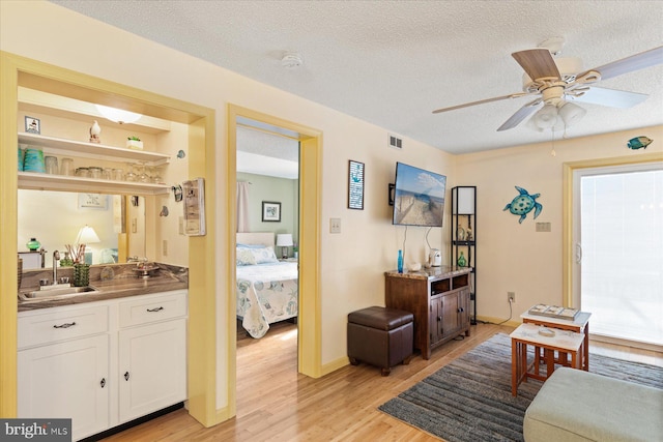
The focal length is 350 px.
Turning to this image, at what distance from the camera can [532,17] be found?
1.76 meters

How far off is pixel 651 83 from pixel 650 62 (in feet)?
4.24

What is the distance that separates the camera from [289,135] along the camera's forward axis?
296 centimetres

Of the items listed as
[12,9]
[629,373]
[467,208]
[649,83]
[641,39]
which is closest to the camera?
[12,9]

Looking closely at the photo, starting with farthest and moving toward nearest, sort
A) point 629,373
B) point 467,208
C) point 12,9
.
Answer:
point 467,208 > point 629,373 > point 12,9

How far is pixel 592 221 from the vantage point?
412cm

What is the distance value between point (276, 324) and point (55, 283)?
271cm

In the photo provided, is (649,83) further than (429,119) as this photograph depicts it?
No

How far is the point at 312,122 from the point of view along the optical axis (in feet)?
9.83

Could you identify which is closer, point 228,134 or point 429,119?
point 228,134

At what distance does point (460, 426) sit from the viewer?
2.27 meters

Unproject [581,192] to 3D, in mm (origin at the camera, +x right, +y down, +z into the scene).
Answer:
(3017, -350, 4191)

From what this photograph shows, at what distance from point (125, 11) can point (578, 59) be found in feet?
7.69

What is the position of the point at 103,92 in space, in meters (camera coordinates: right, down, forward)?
(-1.23, -0.69, 1.87)

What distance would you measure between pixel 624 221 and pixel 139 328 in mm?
4858

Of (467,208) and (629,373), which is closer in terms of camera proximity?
(629,373)

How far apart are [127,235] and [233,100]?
61.6 inches

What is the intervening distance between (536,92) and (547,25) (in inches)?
13.3

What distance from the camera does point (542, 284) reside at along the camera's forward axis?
4383 millimetres

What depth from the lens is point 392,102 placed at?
301 cm

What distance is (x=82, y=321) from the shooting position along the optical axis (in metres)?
1.97

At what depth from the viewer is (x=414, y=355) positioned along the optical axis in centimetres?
352

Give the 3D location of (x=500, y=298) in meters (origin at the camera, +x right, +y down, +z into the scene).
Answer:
(2.30, 1.06, 4.72)
